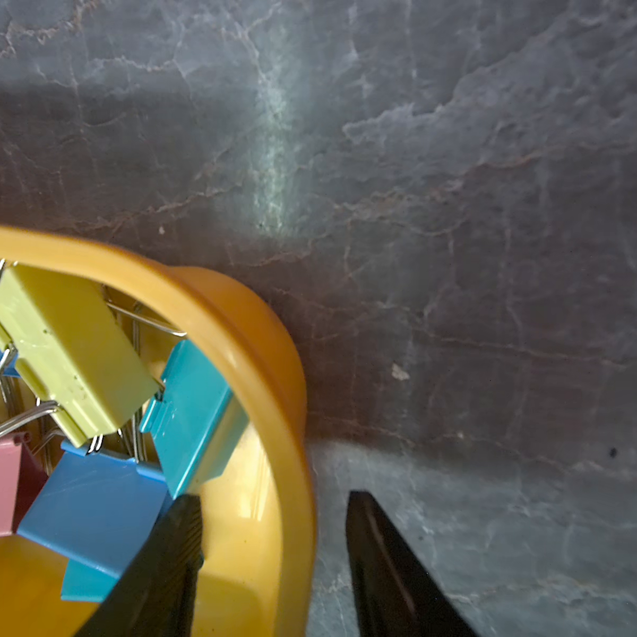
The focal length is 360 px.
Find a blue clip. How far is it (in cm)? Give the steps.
Location: (196, 423)
Endpoints: (162, 378), (221, 474)
Apparent span = √((221 − 162)² + (474 − 378)²) = 113 px
Real span ≈ 3.7 cm
Depth = focal length × real span ÷ apparent span = 360 × 3.7 ÷ 113 = 11.8 cm
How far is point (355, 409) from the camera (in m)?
0.124
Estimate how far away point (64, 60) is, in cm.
13.0
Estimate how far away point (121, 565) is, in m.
0.113
